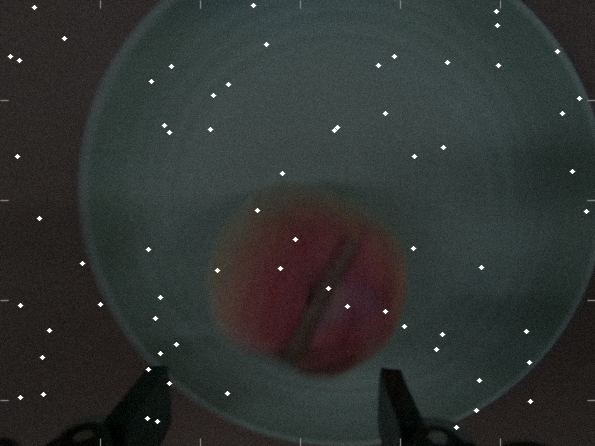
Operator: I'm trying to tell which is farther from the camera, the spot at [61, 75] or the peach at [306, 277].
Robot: The spot at [61, 75]
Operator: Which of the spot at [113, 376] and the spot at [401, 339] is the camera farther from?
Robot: The spot at [113, 376]
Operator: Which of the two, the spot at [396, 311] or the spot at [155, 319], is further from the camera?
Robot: The spot at [155, 319]
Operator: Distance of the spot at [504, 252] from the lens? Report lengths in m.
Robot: Roughly 0.207 meters
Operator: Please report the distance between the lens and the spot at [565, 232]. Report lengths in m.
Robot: Roughly 0.198 meters
